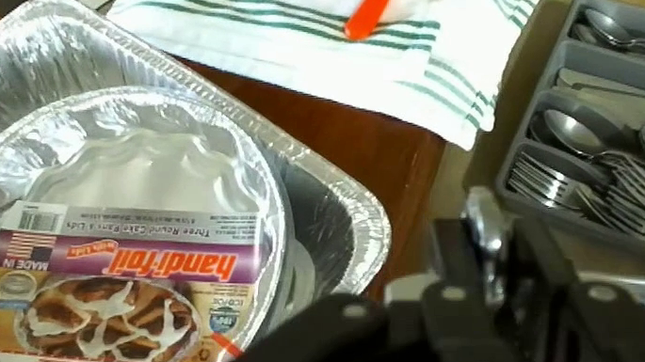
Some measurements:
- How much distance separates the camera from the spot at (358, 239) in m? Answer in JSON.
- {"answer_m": 0.390}
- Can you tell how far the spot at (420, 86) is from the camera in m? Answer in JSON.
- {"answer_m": 0.505}
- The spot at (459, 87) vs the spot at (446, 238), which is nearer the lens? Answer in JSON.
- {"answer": "spot at (446, 238)"}
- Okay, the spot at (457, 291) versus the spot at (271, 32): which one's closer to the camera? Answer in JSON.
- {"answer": "spot at (457, 291)"}
